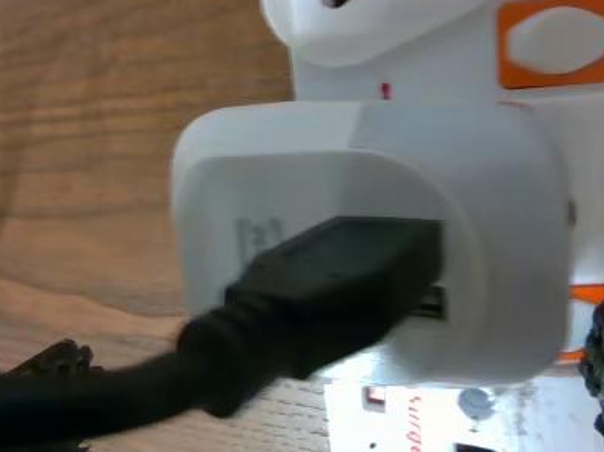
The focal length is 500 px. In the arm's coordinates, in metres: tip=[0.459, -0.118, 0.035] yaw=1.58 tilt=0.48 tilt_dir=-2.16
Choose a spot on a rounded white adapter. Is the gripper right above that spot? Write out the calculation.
Rounded white adapter: at (283, 165)
Spot straight below the gripper: (386, 285)
Gap right in the picture ~ 0.001 m
Gap up in the picture ~ 0.041 m
Picture right, in the arm's axes = (cos(yaw), sin(yaw)) = (cos(1.58), sin(1.58)) = (-0.009, 1.000)
Picture up, in the arm's axes = (-sin(yaw), cos(yaw)) = (-1.000, -0.009)
Move = gap right * picture right + gap up * picture up = 0.001 * (-0.009, 1.000) + 0.041 * (-1.000, -0.009) = (-0.041, 0.001) m
Goal = tip + move = (0.459, -0.118) + (-0.041, 0.001) = (0.418, -0.117) m
Length of the move = sqrt((-0.041)**2 + 0.001**2) = 0.041 m
Lined up (within 0.02 m)? 0.041 >= 0.02, so no
